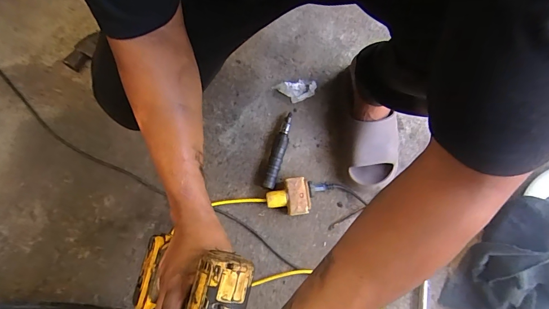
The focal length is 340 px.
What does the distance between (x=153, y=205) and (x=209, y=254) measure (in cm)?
42.6

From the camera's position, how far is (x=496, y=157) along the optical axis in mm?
240

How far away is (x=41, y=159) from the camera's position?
29.63 inches

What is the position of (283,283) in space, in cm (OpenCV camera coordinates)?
(1.9, 26.4, 70.0)

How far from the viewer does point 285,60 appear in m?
0.809

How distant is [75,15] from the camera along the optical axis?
81.5 centimetres

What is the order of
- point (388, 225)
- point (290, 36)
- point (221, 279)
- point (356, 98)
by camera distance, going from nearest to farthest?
point (388, 225) < point (221, 279) < point (356, 98) < point (290, 36)

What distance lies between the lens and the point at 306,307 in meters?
0.310

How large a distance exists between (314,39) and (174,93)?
1.662 ft

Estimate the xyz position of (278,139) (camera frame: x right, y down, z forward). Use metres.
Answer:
(0.009, -0.032, 0.740)

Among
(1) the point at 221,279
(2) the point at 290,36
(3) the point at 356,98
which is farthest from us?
(2) the point at 290,36

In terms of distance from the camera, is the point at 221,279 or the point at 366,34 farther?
the point at 366,34

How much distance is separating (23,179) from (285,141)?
0.569 m

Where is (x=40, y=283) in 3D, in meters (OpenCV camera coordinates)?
(-0.471, 0.261, 0.692)

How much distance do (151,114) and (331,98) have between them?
47.7cm

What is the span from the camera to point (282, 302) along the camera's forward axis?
0.685 meters

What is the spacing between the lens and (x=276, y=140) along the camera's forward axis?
0.742 meters

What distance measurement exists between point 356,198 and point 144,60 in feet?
1.694

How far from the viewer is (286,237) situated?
728mm

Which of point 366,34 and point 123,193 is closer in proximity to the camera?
point 123,193

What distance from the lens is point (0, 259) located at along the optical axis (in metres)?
0.702

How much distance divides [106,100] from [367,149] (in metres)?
0.475

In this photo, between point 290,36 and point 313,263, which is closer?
point 313,263
